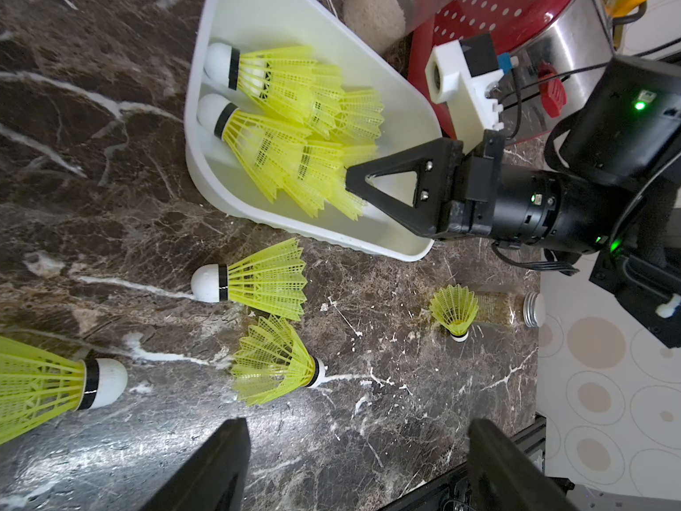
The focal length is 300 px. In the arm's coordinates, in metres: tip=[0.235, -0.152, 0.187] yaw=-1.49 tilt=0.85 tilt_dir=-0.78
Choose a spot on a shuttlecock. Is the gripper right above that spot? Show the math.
Shuttlecock: pixel (6, 384)
Spot straight below the gripper: (205, 341)
Offset right in the image ≈ -0.095 m
Offset up in the image ≈ 0.002 m
Image right, in the arm's axes = (cos(yaw), sin(yaw)) = (cos(-1.49), sin(-1.49)) = (0.081, -0.997)
Image up, in the arm's axes = (-sin(yaw), cos(yaw)) = (0.997, 0.081)
Move = offset right * image right + offset up * image up = -0.095 * (0.081, -0.997) + 0.002 * (0.997, 0.081) = (-0.006, 0.095) m
Goal = tip + move = (0.235, -0.152) + (-0.006, 0.095) = (0.229, -0.057) m
Length of the move = sqrt((-0.006)^2 + 0.095^2) = 0.095 m
Lined up (within 0.02 m)? 0.095 >= 0.02, so no
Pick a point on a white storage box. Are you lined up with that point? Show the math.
White storage box: pixel (253, 24)
Spot straight below the gripper: (205, 341)
Offset right in the image ≈ 0.022 m
Offset up in the image ≈ 0.230 m
Image right, in the arm's axes = (cos(yaw), sin(yaw)) = (cos(-1.49), sin(-1.49)) = (0.081, -0.997)
Image up, in the arm's axes = (-sin(yaw), cos(yaw)) = (0.997, 0.081)
Move = offset right * image right + offset up * image up = 0.022 * (0.081, -0.997) + 0.230 * (0.997, 0.081) = (0.231, -0.003) m
Goal = tip + move = (0.235, -0.152) + (0.231, -0.003) = (0.466, -0.155) m
Length of the move = sqrt(0.231^2 + (-0.003)^2) = 0.231 m
Lined up (within 0.02 m)? 0.231 >= 0.02, so no
